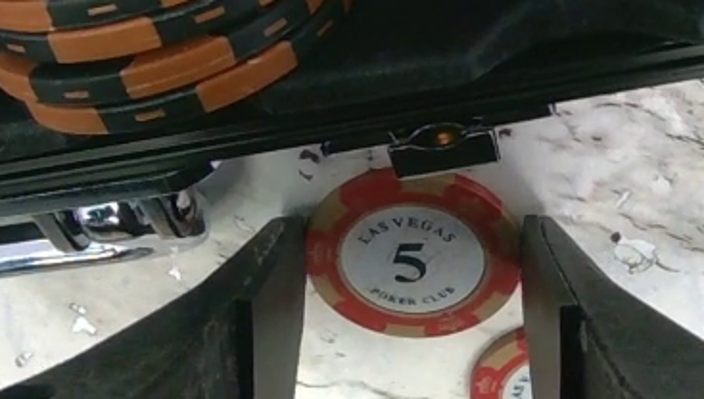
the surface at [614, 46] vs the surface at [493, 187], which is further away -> the surface at [493, 187]
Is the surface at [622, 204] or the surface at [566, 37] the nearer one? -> the surface at [566, 37]
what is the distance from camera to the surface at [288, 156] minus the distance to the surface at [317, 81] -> about 59 mm
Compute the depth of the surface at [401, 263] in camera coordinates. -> about 152 mm
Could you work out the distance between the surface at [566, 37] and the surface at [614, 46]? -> about 5 mm
